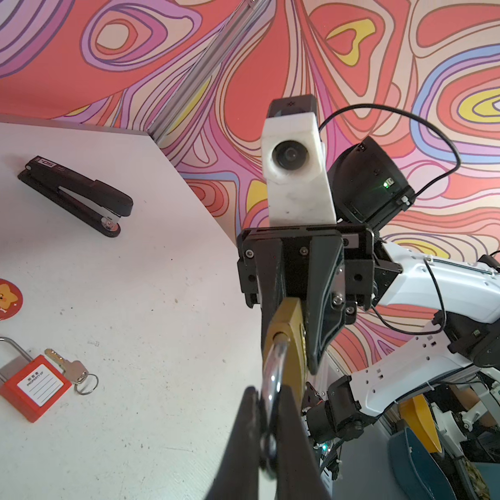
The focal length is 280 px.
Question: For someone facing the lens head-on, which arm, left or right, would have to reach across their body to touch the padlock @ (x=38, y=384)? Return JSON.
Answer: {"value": "left"}

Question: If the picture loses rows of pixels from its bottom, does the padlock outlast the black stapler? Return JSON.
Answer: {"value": "no"}

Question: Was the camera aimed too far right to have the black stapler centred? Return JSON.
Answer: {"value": "yes"}

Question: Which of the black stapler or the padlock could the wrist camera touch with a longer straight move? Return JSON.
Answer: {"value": "the black stapler"}

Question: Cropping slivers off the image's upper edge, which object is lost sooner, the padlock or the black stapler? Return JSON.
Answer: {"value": "the black stapler"}

